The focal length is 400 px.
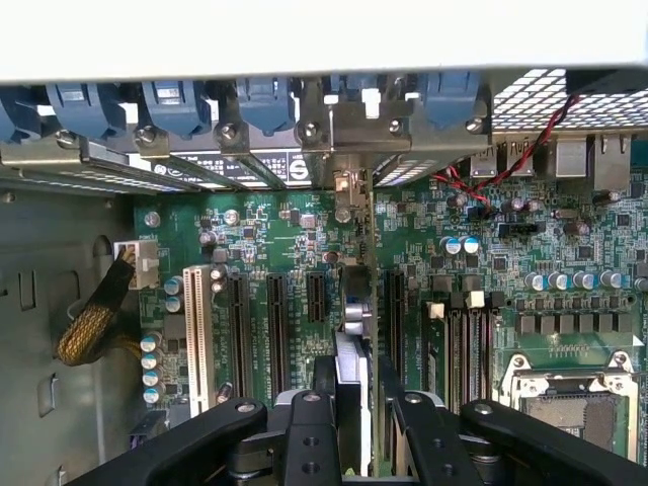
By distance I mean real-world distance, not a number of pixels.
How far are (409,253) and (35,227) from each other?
166mm

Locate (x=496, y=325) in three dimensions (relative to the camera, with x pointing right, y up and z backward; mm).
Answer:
(93, -42, -213)

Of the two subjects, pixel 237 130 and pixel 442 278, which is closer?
pixel 237 130

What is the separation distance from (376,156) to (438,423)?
69mm

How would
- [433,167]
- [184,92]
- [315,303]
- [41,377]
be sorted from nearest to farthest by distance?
1. [184,92]
2. [433,167]
3. [41,377]
4. [315,303]

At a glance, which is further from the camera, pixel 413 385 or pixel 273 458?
pixel 413 385

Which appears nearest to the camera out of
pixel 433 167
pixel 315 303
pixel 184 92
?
pixel 184 92

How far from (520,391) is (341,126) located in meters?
0.185

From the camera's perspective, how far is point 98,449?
184mm

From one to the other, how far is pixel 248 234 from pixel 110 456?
128mm

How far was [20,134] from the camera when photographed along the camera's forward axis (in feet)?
0.300

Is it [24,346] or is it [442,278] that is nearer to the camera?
[24,346]

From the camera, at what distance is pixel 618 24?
5.7 centimetres

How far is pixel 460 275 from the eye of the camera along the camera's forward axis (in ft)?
0.693

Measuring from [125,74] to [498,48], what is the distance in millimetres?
54

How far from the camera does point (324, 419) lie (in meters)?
0.093

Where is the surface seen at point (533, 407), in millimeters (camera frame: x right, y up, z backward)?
(113, -87, -213)

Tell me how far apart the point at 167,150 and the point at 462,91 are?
7.1 cm

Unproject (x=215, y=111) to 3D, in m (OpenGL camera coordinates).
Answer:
(-0.026, 0.033, -0.096)

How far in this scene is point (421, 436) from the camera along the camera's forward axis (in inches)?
3.29

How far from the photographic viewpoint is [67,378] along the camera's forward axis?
0.541ft

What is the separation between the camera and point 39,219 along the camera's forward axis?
151 millimetres

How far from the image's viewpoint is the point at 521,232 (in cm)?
20.4
